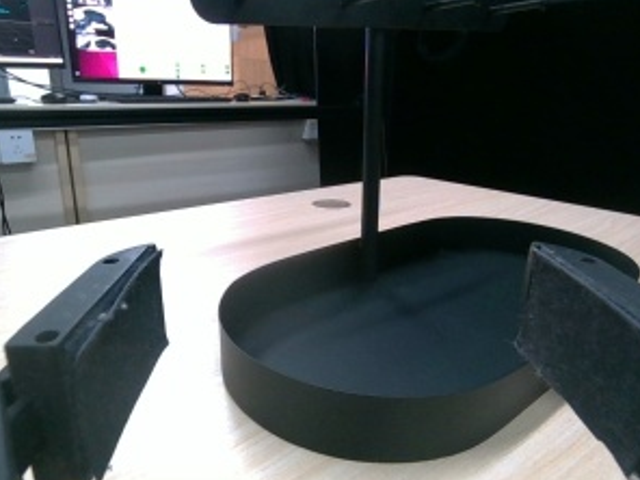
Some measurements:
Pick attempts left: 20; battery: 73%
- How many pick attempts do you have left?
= 20 pick attempts
- Could you estimate how far pixel (72, 236) is from the camera, in cm? Leave out the unit.
= 44.2
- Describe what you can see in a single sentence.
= Between my two dark gripper fingers, a black rounded tray with an upright post stands on a light table, with a desk and computer screens in the background.
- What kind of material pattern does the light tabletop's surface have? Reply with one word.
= Woodgrain
- what is the distance from camera to pixel (610, 63) minus the distance to pixel (584, 329)
I need it in cm. Leave out the unit.
= 82.0
- Given 70 centimetres, is the post seen at (368, 143) nearer the camera than that? Answer yes or no.
= Yes
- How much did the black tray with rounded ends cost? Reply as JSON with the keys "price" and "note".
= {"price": null, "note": "The photo can't show what the tray cost."}
